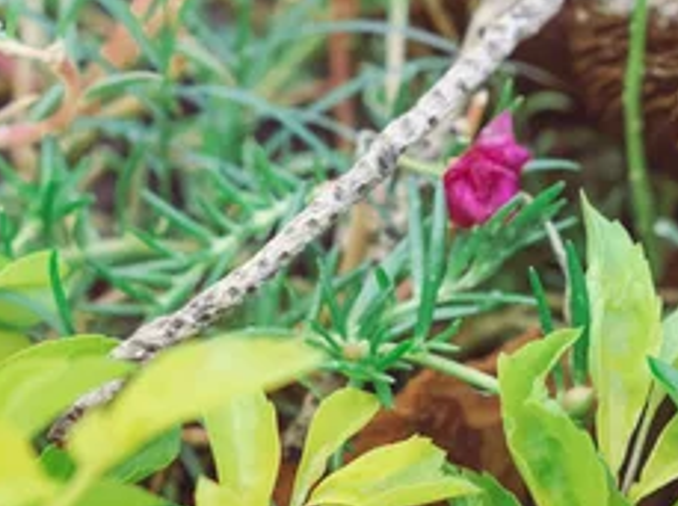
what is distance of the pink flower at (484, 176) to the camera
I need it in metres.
0.47 metres
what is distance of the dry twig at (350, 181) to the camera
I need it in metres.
0.45 metres
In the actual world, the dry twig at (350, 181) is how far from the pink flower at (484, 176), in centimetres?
3 centimetres
